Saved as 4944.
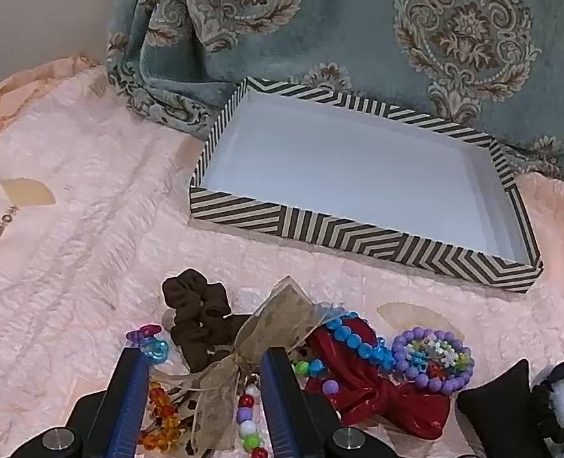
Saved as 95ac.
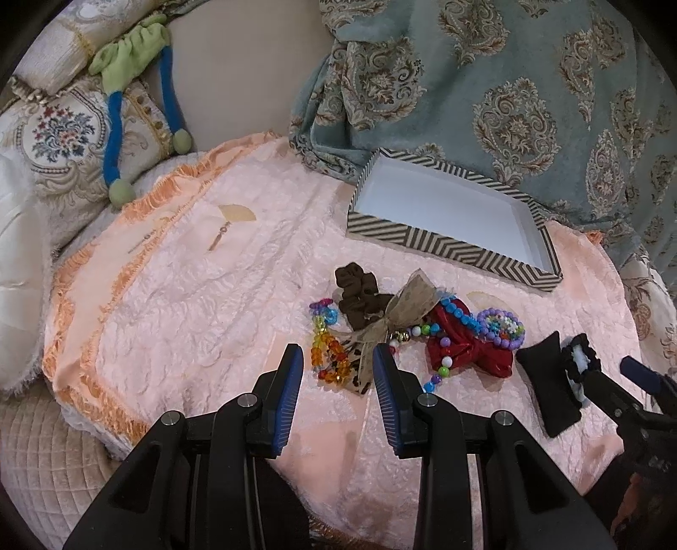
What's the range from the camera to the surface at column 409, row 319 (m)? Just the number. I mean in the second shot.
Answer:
0.220
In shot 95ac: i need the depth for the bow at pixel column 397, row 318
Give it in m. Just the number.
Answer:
0.221
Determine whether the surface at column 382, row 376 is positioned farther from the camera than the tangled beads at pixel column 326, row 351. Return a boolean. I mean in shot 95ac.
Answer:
false
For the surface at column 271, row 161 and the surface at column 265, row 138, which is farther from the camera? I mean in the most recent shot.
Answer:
surface at column 265, row 138
